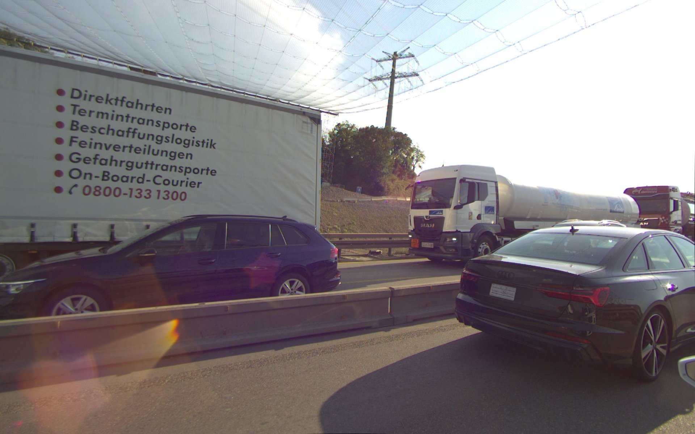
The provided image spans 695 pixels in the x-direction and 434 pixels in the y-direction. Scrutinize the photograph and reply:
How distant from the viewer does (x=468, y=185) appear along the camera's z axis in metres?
11.1

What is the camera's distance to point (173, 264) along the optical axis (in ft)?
15.3

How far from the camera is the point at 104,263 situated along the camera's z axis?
170 inches

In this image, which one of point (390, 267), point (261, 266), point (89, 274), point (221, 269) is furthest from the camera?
point (390, 267)

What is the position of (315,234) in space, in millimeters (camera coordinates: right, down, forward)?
(-584, 244, 6029)

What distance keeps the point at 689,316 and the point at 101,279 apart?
27.4 ft

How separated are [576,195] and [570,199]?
25.0 inches

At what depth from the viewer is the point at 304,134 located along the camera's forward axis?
27.8ft

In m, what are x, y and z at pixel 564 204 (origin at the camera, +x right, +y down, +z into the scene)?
(8.86, -0.61, 14.73)

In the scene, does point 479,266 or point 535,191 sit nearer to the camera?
point 479,266

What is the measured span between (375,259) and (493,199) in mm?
4513

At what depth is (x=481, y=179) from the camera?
11883 mm

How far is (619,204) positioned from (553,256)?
1771cm

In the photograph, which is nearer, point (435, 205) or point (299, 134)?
point (299, 134)

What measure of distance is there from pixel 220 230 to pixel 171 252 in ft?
3.10

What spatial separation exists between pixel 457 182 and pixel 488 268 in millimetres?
8601

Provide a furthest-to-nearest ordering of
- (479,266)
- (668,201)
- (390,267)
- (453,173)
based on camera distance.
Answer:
(668,201) → (453,173) → (390,267) → (479,266)

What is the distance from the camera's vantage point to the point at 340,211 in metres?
76.7

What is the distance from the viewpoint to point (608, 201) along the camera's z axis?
55.7 feet

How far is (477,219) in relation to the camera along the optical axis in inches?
464

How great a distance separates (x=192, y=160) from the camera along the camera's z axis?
724 cm

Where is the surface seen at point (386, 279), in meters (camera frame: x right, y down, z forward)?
(0.87, 1.38, 8.59)

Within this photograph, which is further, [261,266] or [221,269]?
[261,266]
